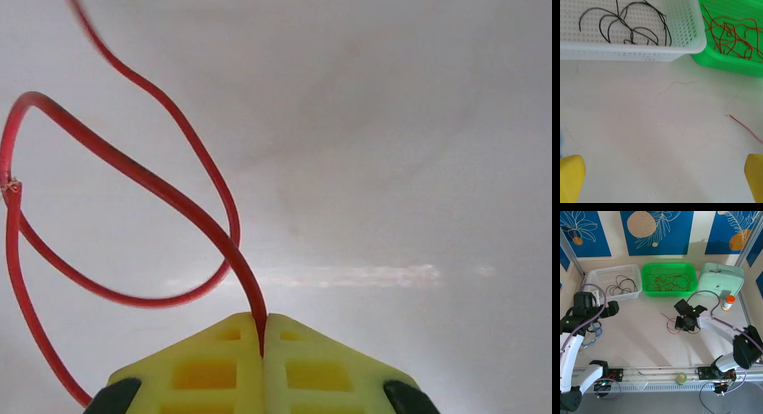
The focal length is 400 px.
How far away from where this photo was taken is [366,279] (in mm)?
172

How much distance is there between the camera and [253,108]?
0.521 ft

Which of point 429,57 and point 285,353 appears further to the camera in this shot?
point 429,57

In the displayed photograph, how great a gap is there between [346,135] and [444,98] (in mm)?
37

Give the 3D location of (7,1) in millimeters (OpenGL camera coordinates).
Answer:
(-119, 91, -164)

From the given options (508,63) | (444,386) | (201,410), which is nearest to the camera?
(201,410)

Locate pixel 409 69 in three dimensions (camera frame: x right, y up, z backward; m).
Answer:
(0.049, 0.050, -0.145)

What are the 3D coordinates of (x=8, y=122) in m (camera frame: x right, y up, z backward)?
(-0.128, 0.041, -0.179)

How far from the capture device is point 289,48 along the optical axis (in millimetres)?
150

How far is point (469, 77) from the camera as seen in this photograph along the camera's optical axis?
5.58 inches

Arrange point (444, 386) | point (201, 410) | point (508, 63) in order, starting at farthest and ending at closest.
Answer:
1. point (444, 386)
2. point (508, 63)
3. point (201, 410)

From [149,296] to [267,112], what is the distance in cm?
10.8

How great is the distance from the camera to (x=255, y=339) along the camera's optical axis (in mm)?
79

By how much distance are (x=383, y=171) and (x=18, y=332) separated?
219 millimetres

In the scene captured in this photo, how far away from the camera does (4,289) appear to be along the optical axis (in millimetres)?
213

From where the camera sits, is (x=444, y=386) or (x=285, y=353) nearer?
(x=285, y=353)

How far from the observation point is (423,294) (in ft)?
0.553

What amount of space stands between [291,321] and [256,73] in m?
0.103

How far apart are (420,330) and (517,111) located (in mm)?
96

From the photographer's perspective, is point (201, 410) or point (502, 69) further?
point (502, 69)

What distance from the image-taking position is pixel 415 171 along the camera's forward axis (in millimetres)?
155

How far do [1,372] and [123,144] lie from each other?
6.79 inches

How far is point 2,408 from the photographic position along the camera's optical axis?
0.242 m
